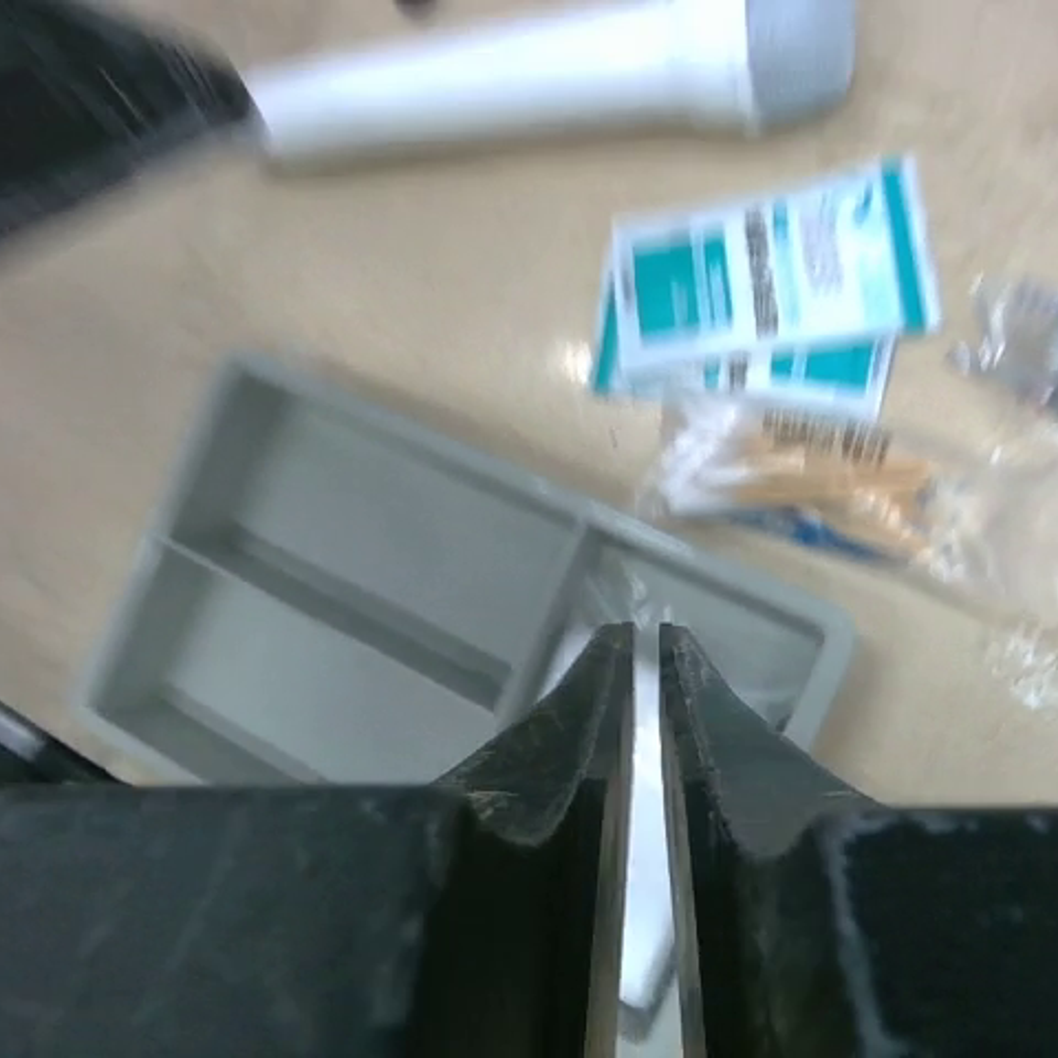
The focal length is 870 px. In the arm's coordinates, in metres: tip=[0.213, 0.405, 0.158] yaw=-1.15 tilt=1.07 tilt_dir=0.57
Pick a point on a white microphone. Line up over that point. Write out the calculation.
White microphone: pixel (706, 65)
Going straight down, the gripper lands at: (758, 668)
Offset right in the image ≈ -0.005 m
Offset up in the image ≈ 0.179 m
Image right, in the arm's axes = (cos(yaw), sin(yaw)) = (cos(-1.15), sin(-1.15)) = (0.408, -0.913)
Image up, in the arm's axes = (-sin(yaw), cos(yaw)) = (0.913, 0.408)
Move = offset right * image right + offset up * image up = -0.005 * (0.408, -0.913) + 0.179 * (0.913, 0.408) = (0.161, 0.078) m
Target = tip + move = (0.213, 0.405) + (0.161, 0.078) = (0.374, 0.483) m
Length of the move = sqrt(0.161^2 + 0.078^2) = 0.179 m
Lined up before moving (within 0.02 m)? 0.179 >= 0.02, so no
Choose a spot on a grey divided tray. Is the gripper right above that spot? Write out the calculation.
Grey divided tray: pixel (358, 594)
Going straight down, the gripper lands at: (758, 668)
Offset right in the image ≈ -0.146 m
Offset up in the image ≈ 0.027 m
Image right, in the arm's axes = (cos(yaw), sin(yaw)) = (cos(-1.15), sin(-1.15)) = (0.408, -0.913)
Image up, in the arm's axes = (-sin(yaw), cos(yaw)) = (0.913, 0.408)
Move = offset right * image right + offset up * image up = -0.146 * (0.408, -0.913) + 0.027 * (0.913, 0.408) = (-0.035, 0.144) m
Target = tip + move = (0.213, 0.405) + (-0.035, 0.144) = (0.178, 0.549) m
Length of the move = sqrt((-0.035)^2 + 0.144^2) = 0.148 m
Lined up (within 0.02 m)? 0.148 >= 0.02, so no
